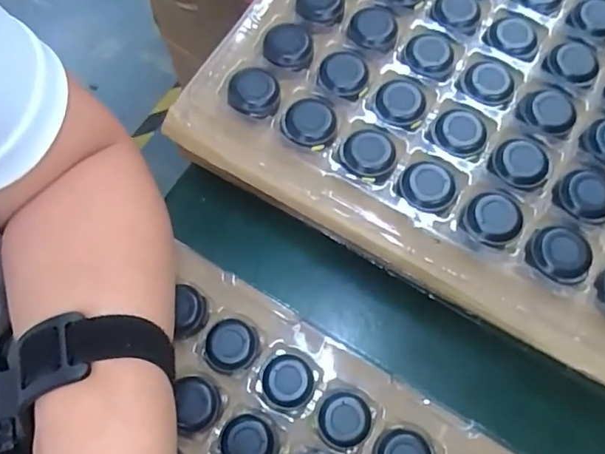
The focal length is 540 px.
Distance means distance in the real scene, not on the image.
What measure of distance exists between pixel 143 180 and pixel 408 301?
0.170m

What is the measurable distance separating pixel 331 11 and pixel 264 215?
129mm

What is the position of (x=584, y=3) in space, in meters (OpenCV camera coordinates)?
(0.169, -0.134, 0.328)

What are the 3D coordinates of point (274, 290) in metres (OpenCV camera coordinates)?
(-0.017, 0.039, 0.326)

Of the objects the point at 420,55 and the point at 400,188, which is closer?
the point at 400,188

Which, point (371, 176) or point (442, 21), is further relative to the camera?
point (442, 21)

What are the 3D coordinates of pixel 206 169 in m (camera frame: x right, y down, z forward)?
(-0.062, -0.037, 0.350)

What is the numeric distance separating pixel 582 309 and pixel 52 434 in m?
0.243

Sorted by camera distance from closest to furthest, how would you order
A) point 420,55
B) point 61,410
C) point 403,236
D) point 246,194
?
point 61,410, point 403,236, point 420,55, point 246,194

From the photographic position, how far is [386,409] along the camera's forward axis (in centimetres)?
29.5

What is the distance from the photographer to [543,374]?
31.0cm

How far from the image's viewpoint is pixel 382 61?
12.45 inches

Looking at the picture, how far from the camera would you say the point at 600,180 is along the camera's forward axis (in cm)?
28.6

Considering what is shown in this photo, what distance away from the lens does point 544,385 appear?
30.8cm

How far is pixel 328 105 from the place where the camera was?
30.2 cm

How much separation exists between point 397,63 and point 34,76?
19.4 cm

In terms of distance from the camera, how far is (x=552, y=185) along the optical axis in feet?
0.943

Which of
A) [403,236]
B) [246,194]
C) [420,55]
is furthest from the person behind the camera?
[246,194]

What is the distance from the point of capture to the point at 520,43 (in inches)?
12.54

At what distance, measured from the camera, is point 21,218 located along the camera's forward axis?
27.2cm

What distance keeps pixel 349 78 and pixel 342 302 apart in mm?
131

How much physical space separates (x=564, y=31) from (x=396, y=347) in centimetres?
21.1

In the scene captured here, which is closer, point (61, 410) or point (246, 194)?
point (61, 410)
